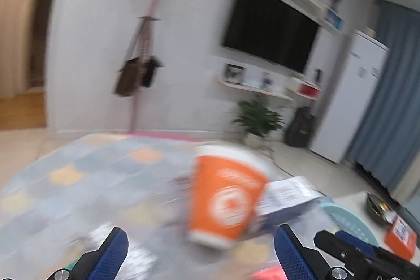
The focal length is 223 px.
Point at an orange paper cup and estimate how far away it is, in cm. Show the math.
Pixel: (225, 199)
Endpoints: (217, 247), (237, 147)
Span in pixels = sqrt((237 - 217)**2 + (247 - 147)**2) = 102 px
Real span ~ 11.6 cm
Distance from the camera = focal length * real span / span in pixels = 223 * 11.6 / 102 = 25.4 cm
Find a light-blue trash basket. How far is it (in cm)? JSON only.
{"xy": [351, 225], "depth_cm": 55.3}
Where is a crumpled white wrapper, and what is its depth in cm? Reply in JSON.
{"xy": [134, 265], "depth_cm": 21.9}
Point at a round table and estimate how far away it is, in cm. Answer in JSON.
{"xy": [32, 192], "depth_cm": 25.3}
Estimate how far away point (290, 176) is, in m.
1.999
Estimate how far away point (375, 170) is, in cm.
224.4
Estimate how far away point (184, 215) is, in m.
0.303
